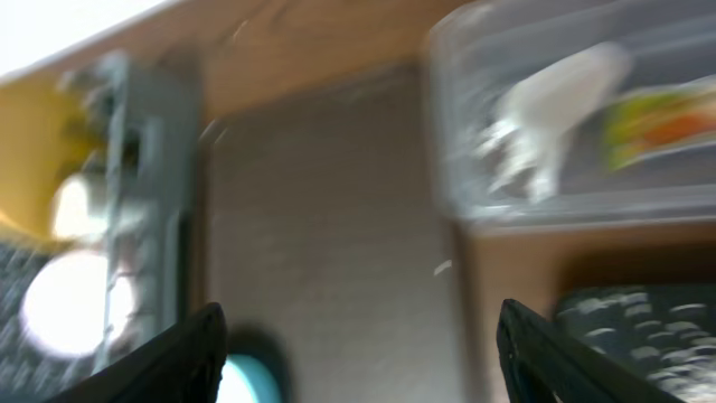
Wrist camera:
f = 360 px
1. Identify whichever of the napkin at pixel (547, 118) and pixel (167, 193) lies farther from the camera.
pixel (167, 193)
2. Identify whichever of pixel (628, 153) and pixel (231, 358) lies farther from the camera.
pixel (231, 358)
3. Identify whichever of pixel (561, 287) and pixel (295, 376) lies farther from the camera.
pixel (295, 376)
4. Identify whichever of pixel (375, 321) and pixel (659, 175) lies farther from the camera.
pixel (375, 321)
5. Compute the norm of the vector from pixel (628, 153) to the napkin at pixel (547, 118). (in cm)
6.1
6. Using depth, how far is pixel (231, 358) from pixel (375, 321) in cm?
16.4
